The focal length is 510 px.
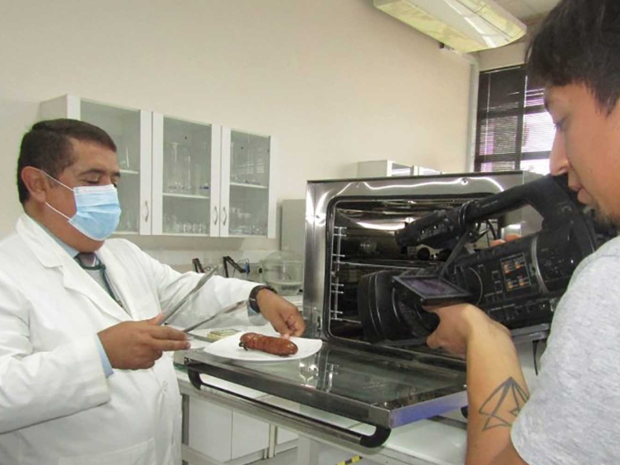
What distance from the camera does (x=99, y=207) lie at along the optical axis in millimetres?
1376

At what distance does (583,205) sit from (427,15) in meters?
3.66

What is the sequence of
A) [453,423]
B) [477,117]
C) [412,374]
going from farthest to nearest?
[477,117]
[453,423]
[412,374]

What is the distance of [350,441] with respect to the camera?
1.06 m

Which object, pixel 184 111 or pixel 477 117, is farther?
pixel 477 117

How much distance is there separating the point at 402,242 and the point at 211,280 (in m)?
0.81

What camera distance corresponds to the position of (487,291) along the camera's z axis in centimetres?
89

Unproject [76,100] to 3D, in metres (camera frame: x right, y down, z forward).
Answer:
(-1.12, -0.63, 2.43)

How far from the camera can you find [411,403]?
0.94 m

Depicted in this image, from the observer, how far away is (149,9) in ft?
10.0

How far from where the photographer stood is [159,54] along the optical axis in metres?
3.11

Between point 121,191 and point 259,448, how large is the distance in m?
1.59

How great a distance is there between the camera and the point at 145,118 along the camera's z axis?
268cm

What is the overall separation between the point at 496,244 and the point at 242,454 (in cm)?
222

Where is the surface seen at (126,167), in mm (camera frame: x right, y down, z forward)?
(-968, -344, 2679)

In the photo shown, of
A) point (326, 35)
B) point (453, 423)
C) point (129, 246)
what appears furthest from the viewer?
point (326, 35)

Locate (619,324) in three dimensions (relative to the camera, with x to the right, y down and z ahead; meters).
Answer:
(0.26, 0.08, 0.43)

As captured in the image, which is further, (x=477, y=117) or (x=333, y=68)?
(x=477, y=117)

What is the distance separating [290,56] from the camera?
390 centimetres

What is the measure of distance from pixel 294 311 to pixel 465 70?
5.16 metres

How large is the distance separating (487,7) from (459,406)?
372 centimetres

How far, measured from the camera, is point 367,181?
1.42 m

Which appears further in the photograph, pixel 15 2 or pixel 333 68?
pixel 333 68
